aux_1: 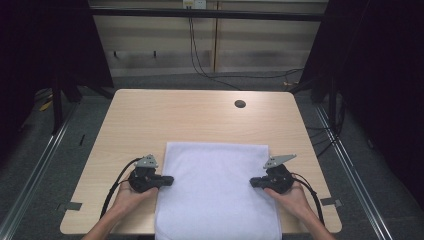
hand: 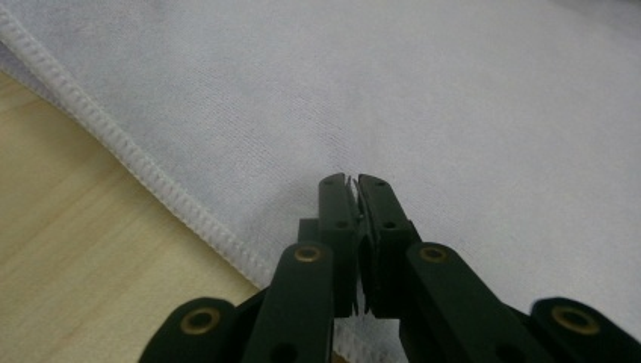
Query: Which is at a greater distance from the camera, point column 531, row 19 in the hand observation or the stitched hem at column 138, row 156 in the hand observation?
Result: Point column 531, row 19 in the hand observation.
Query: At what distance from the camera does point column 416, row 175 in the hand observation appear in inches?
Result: Depth: 6.1 inches.
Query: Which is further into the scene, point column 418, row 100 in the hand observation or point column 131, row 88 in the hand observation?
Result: The farther one is point column 418, row 100 in the hand observation.
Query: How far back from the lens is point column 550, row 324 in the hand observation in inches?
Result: Roughly 2.1 inches from the viewpoint.
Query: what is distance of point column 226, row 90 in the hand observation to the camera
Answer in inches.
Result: Approximately 5.6 inches.
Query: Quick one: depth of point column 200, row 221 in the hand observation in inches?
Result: Estimated at 3.8 inches.
